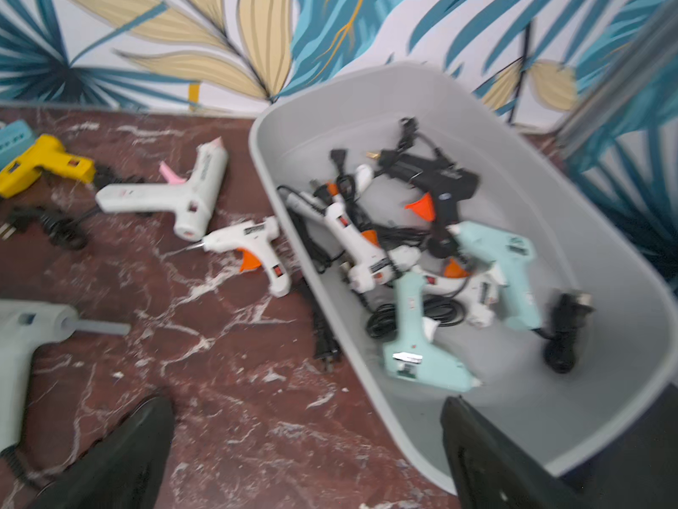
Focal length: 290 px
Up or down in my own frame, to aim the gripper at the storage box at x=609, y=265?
down
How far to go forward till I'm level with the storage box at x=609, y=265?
22.7 centimeters
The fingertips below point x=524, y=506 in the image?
no
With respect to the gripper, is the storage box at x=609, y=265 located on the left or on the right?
right
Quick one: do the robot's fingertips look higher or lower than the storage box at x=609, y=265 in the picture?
lower
